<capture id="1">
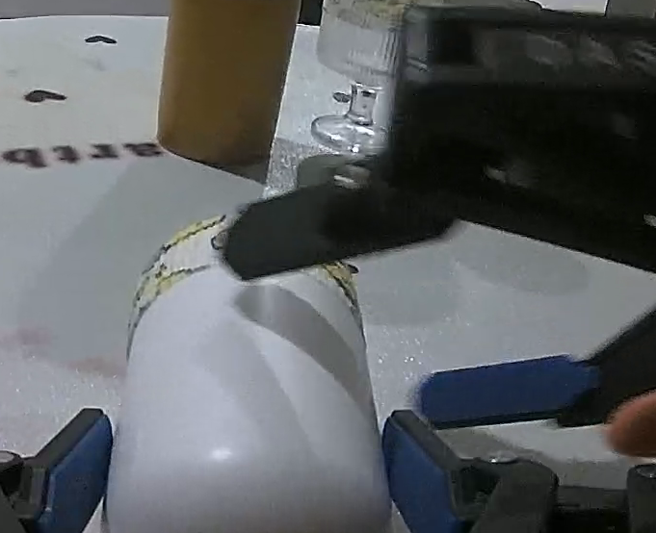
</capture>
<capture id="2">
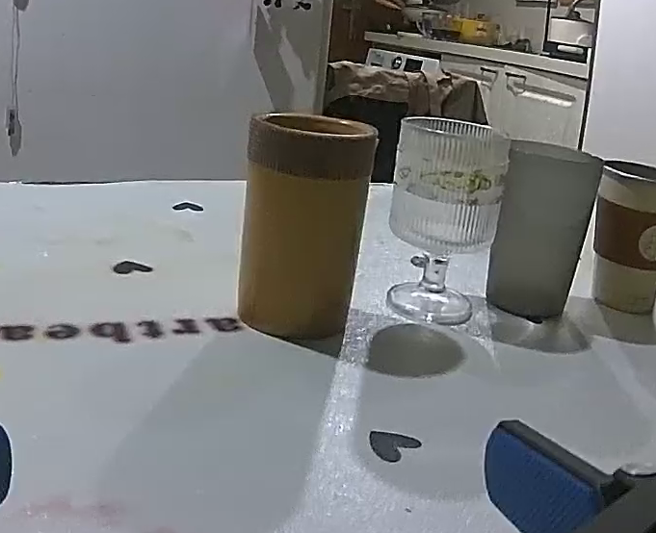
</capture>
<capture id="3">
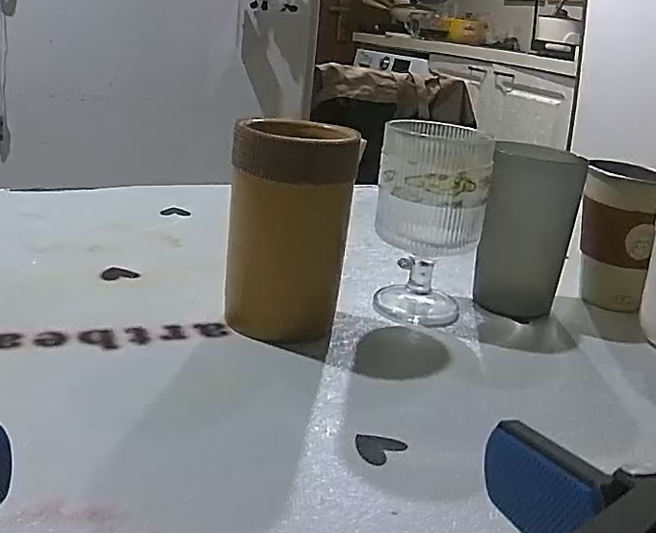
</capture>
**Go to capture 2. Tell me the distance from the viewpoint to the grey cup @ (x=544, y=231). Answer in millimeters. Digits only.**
467

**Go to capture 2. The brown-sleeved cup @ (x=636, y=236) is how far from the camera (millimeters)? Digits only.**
492

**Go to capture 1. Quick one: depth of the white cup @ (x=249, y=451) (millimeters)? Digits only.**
112

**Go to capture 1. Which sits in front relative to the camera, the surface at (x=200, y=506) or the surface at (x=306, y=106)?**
surface at (x=200, y=506)

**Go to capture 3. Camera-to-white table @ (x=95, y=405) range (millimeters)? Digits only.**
321

